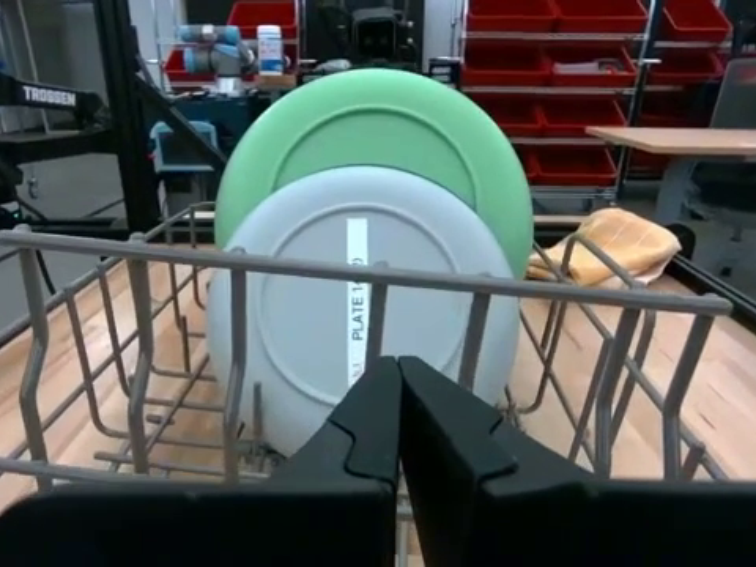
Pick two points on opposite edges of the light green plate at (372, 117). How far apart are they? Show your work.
True size ≈ 20.1 cm
Edges: (236, 150), (524, 178)
Size in pixels = sqrt((524 - 236)^2 + (178 - 150)^2) = 289 px
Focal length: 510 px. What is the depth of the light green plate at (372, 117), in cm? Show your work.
Distance = focal length * true size / size in pixels = 510 * 20.1 / 289 = 35.5 cm
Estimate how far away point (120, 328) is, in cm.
50.2
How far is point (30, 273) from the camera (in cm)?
15.1
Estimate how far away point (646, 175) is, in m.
3.708
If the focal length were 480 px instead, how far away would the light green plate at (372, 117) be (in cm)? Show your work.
Distance = focal length * true size / size in pixels = 480 * 20.1 / 289 = 33.4 cm
